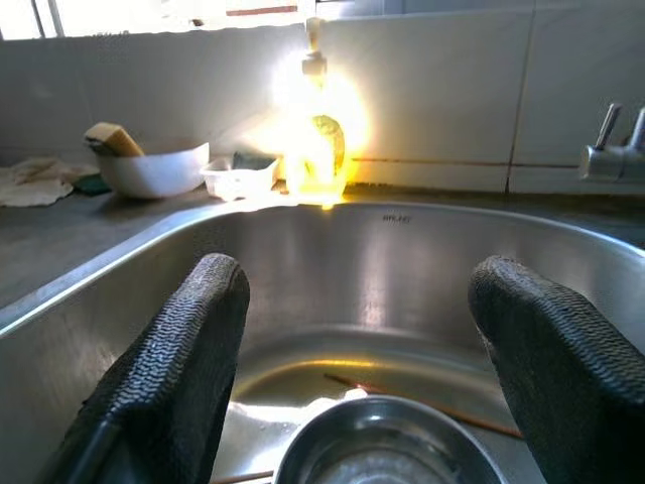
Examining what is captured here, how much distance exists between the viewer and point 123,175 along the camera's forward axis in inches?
18.16

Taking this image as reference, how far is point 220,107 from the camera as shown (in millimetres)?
529

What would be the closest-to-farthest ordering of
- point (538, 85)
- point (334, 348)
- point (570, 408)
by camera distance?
point (570, 408) < point (538, 85) < point (334, 348)

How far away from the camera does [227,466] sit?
0.38 metres

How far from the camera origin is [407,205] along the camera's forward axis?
1.484ft

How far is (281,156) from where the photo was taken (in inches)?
20.75

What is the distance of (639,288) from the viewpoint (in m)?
0.32

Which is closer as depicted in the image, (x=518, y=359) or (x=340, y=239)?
(x=518, y=359)

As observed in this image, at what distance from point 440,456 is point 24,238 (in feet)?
1.37

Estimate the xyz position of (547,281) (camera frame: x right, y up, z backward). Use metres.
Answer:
(0.046, -0.009, -0.084)

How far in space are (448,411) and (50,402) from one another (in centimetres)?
34.9

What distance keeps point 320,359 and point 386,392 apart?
88mm

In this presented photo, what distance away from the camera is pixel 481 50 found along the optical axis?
1.390ft

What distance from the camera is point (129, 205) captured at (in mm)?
474

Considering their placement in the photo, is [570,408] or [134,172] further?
[134,172]

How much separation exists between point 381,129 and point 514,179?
0.16 m

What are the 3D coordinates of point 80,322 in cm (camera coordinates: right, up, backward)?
(-17.3, -6.1, -29.4)

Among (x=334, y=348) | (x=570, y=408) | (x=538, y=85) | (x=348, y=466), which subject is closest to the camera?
(x=570, y=408)

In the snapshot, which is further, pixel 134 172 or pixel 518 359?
pixel 134 172

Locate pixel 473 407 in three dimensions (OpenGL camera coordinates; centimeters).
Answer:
(15.5, -17.4, -41.9)

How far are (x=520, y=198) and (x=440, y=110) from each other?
0.13 m

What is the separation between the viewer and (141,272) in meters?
0.35

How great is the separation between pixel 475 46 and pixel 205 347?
45.2 cm
